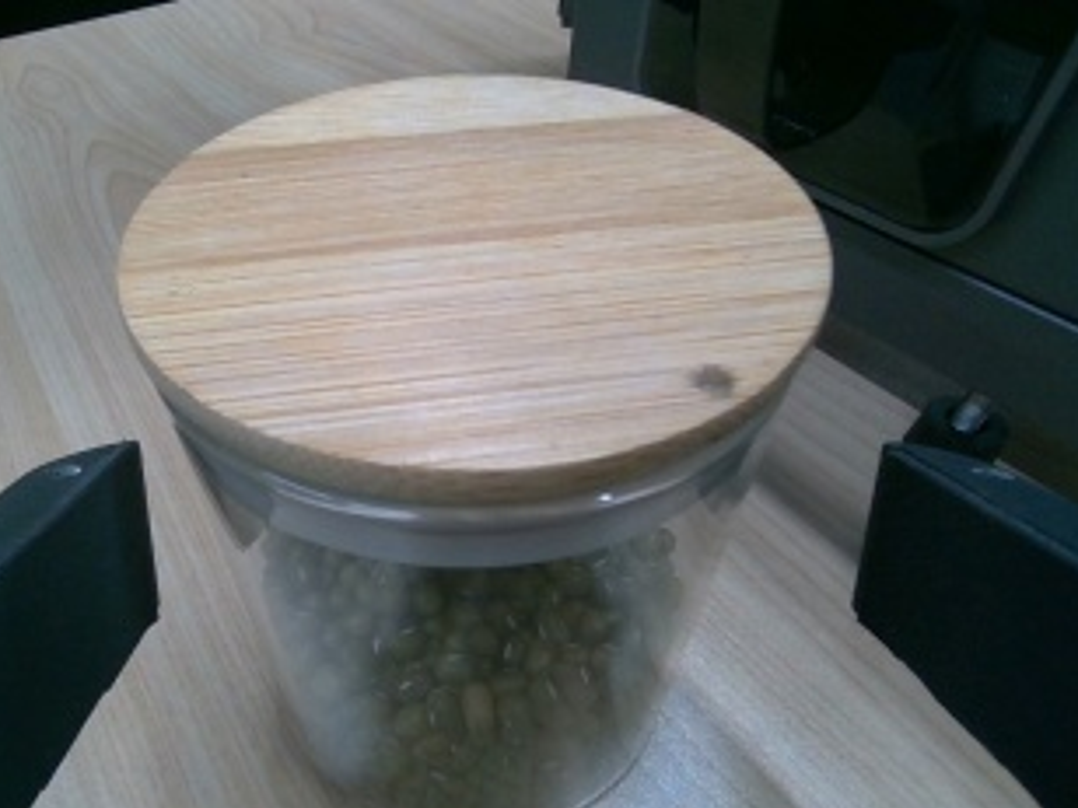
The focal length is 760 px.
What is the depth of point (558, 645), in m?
0.089
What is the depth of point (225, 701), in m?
0.155
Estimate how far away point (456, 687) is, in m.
0.096
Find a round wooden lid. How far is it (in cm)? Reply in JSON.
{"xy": [474, 278], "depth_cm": 8.4}
